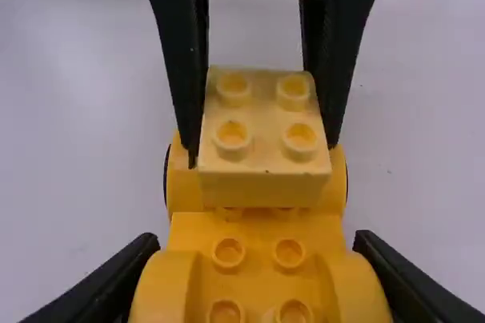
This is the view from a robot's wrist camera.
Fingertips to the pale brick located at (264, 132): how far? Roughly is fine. 4cm.
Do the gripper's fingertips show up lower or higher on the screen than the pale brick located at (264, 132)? Lower.
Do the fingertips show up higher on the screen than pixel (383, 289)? Yes.
